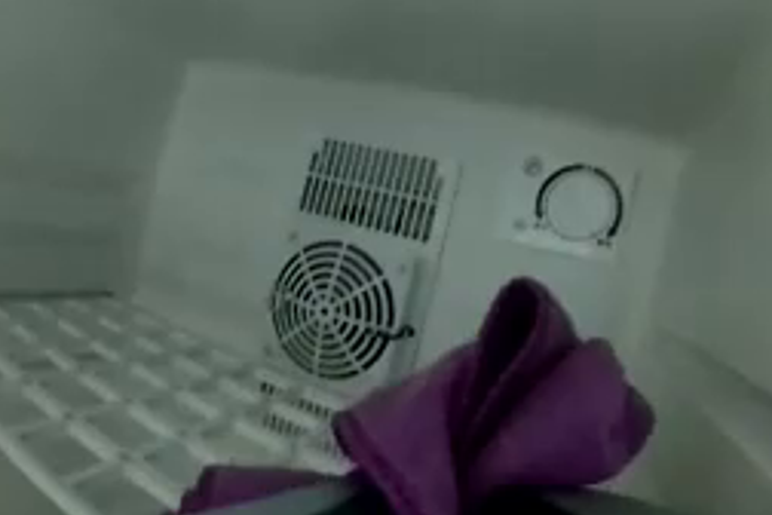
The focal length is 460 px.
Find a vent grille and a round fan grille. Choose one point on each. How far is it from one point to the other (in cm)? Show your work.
Vent grille: pixel (372, 188), depth ≈ 26.5 cm
Round fan grille: pixel (338, 323), depth ≈ 25.6 cm
Gap in the image plane ≈ 7.9 cm
Depth gap = 26.5 − 25.6 = 0.9 cm
Straight-line distance = √(gap in the image plane² + depth gap²) = √(7.9² + 0.9²) = 8.0 cm
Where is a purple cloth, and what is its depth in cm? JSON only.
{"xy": [528, 406], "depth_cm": 9.6}
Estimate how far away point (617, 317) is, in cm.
22.6
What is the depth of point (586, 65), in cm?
17.9
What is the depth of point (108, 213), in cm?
27.4
